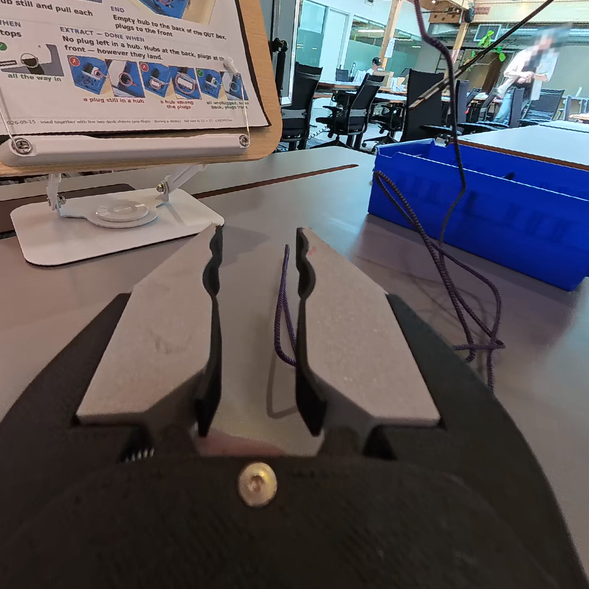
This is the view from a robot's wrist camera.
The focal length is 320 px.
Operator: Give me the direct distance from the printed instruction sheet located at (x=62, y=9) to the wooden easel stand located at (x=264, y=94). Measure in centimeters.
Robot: 20.1 cm
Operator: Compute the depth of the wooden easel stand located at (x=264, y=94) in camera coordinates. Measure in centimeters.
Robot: 34.9 cm
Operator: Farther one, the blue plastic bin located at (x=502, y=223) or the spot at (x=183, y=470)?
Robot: The blue plastic bin located at (x=502, y=223)
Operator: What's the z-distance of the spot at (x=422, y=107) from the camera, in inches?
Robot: 85.4 in
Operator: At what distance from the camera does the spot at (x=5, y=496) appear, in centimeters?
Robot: 5.1 cm
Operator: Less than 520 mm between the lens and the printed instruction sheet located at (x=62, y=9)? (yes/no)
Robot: Yes
